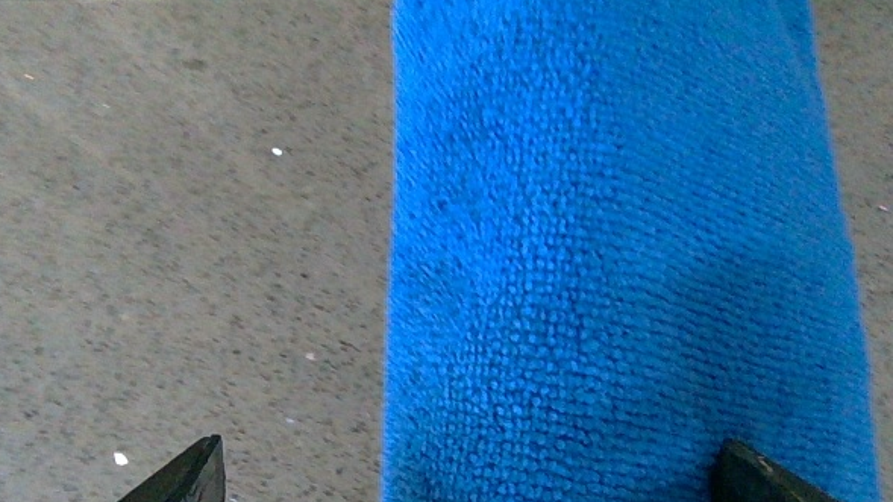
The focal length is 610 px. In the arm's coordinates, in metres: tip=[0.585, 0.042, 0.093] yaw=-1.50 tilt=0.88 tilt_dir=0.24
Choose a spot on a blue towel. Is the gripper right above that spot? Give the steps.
Blue towel: pixel (625, 296)
Spot straight below the gripper: (460, 462)
Error right in the image: about 0.027 m
Error up in the image: about 0.024 m
Image right, in the arm's axes = (cos(yaw), sin(yaw)) = (cos(-1.50), sin(-1.50)) = (0.071, -0.997)
Image up, in the arm's axes = (-sin(yaw), cos(yaw)) = (0.997, 0.071)
Move = error right * image right + error up * image up = 0.027 * (0.071, -0.997) + 0.024 * (0.997, 0.071) = (0.026, -0.025) m
New position = tip + move = (0.585, 0.042) + (0.026, -0.025) = (0.611, 0.017) m
Length of the move = sqrt(0.026^2 + (-0.025)^2) = 0.036 m
Lined up (within 0.02 m)? 0.036 >= 0.02, so no
